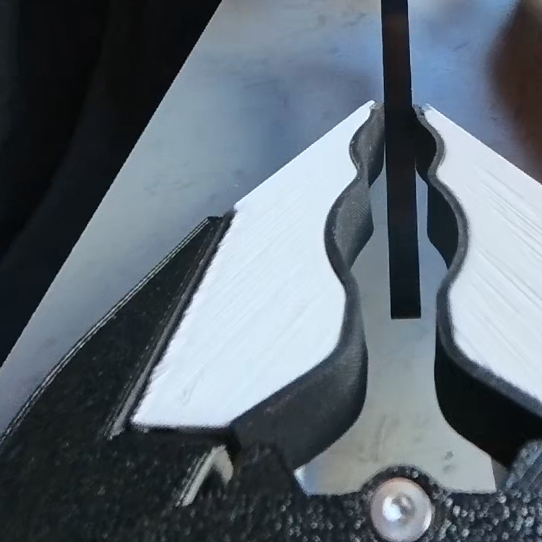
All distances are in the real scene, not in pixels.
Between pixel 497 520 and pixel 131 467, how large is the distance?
0.04 meters

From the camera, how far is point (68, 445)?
7.3cm

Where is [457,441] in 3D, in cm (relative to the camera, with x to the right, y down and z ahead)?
(5.3, 4.6, 15.2)

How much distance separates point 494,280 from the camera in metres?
0.08

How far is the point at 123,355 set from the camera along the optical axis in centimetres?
8.1

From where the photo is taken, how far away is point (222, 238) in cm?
9.6

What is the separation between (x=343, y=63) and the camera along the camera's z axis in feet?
0.57

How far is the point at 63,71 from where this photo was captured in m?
0.26

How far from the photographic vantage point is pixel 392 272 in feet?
0.46

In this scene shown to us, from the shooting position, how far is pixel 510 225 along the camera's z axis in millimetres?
86

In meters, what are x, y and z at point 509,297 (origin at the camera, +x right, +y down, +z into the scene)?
(0.035, 0.004, 0.076)

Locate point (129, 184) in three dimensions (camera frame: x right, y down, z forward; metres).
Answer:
(-0.040, -0.028, 0.174)

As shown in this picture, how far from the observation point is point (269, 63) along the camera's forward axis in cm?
17.6
